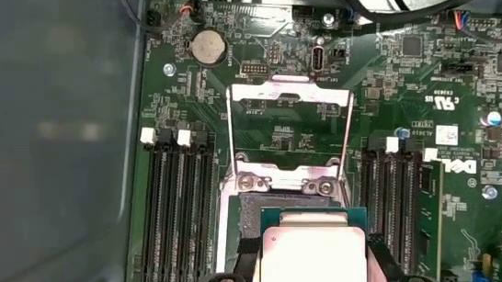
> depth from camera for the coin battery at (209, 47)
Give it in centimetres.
21.6 centimeters
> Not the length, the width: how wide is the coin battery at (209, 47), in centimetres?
2.2 centimeters
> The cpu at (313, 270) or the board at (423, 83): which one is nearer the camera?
the cpu
